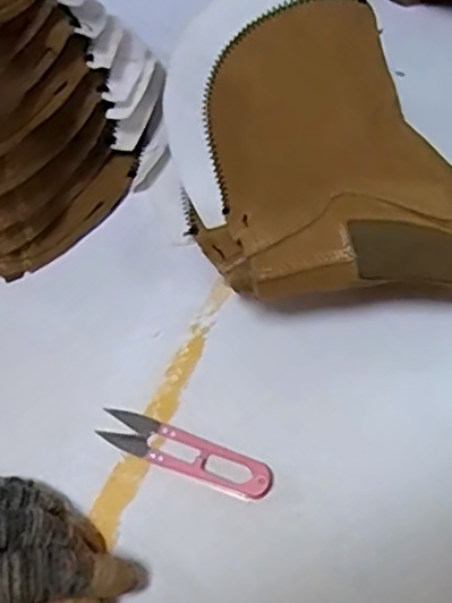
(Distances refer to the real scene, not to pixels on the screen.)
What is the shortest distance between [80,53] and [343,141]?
0.18 meters

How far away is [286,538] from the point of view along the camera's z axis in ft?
1.20

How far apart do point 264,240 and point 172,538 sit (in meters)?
0.17

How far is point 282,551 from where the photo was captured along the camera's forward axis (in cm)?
36.5

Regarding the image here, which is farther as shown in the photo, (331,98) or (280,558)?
(331,98)

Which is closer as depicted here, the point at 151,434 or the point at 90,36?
the point at 151,434

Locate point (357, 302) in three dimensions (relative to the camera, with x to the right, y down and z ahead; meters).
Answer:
(0.082, 0.000, 0.424)

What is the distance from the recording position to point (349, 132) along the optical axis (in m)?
0.41

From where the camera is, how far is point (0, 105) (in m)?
0.38

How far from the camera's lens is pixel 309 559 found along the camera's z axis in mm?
363

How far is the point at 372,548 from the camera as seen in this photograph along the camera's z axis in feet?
1.19

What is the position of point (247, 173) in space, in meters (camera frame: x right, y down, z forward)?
(0.014, -0.082, 0.432)

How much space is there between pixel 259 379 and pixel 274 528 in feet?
0.28

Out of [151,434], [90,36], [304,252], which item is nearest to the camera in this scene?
[304,252]

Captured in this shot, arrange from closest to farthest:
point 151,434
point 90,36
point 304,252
point 304,252
point 151,434
point 90,36

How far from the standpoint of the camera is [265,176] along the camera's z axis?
1.392 feet

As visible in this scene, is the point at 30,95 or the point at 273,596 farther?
the point at 30,95

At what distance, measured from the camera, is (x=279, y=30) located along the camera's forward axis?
0.42m

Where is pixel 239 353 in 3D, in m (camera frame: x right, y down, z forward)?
(0.008, 0.031, 0.419)

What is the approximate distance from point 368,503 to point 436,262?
0.14 m

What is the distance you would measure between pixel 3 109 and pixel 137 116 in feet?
0.36

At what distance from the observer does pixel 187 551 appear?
36.4cm

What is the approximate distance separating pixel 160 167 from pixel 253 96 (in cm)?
9.5
